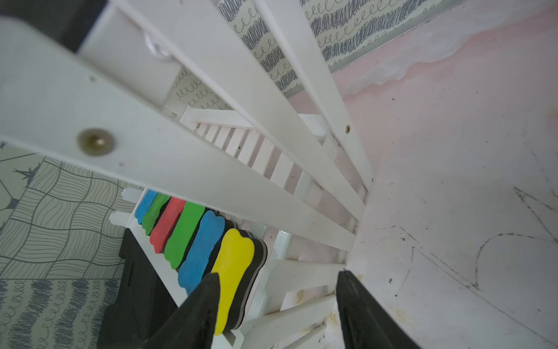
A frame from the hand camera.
Input: So how far away from us is point (139, 233) in this picture?
A) 0.422 metres B) 0.278 metres
Output: B
Input: Let me check the distance from the yellow bone-shaped eraser at pixel (235, 265) to the shelf at pixel (168, 163).
A) 0.031 metres B) 0.016 metres C) 0.061 metres D) 0.121 metres
Output: D
Input: Which is nearest the camera out of the shelf at pixel (168, 163) and the yellow bone-shaped eraser at pixel (235, 265)?
A) the shelf B) the yellow bone-shaped eraser
Output: A
Input: Which is further off, point (178, 220) or point (170, 70)?
A) point (178, 220) B) point (170, 70)
Output: A
Input: What's the depth of point (196, 47) in this frame?
A) 0.063 metres B) 0.107 metres C) 0.037 metres
Output: A
Input: Could you estimate how far point (406, 70) is from the camera?
A) 0.191 metres B) 0.301 metres
Output: B
